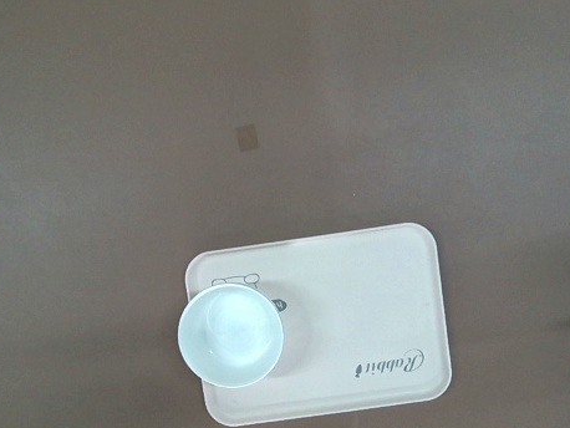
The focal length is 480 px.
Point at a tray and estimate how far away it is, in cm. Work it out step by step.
Pixel: (359, 294)
Edges: (307, 238), (332, 412)
Span in the image = sqrt((332 - 307)**2 + (412 - 238)**2) = 176 px
Physical span ~ 21.7 cm
Depth = focal length * physical span / span in the image = 480 * 21.7 / 176 = 59.2 cm
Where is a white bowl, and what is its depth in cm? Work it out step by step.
Pixel: (230, 335)
Edges: (178, 335), (283, 335)
Span in the image = 283 - 178 = 105 px
Physical span ~ 11.8 cm
Depth = focal length * physical span / span in the image = 480 * 11.8 / 105 = 53.9 cm
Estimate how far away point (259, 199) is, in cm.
58.2
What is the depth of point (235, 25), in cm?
56.6
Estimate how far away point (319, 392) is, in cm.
59.5
